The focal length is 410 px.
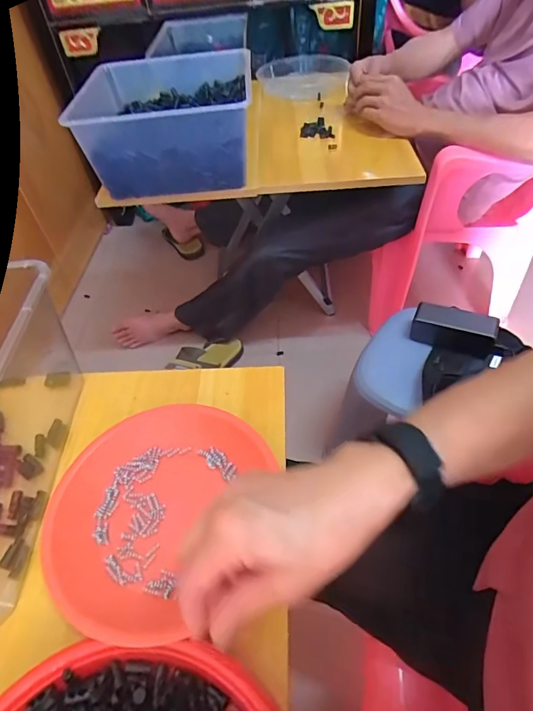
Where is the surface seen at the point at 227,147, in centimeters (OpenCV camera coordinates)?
(-6.5, -34.5, 68.4)

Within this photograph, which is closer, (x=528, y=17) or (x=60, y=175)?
(x=528, y=17)

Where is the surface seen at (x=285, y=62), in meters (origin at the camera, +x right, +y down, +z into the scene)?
(0.049, -0.762, 1.075)

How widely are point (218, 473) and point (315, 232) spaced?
61.0 cm

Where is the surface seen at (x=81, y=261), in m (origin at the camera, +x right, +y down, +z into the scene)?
(-0.615, -0.312, 1.374)

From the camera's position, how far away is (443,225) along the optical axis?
2.951ft

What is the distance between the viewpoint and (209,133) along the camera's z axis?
653mm

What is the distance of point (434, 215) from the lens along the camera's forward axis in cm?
86.9

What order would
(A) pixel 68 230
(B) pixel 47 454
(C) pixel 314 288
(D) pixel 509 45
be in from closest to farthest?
(B) pixel 47 454
(D) pixel 509 45
(C) pixel 314 288
(A) pixel 68 230

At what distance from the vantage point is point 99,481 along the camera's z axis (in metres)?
0.381

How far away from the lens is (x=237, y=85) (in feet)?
2.586

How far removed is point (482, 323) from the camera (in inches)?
26.45

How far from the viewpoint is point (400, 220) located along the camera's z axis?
847mm

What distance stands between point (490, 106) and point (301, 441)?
857 mm

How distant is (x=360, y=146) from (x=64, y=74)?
92.2 cm

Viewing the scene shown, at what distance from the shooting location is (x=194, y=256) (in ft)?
4.713

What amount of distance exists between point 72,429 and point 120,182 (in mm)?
479

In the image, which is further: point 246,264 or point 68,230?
point 68,230

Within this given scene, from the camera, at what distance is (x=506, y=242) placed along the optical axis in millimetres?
983

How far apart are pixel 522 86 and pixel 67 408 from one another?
0.957 m

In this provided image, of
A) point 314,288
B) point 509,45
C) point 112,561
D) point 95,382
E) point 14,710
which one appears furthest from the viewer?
point 314,288

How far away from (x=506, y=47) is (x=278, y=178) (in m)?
0.600
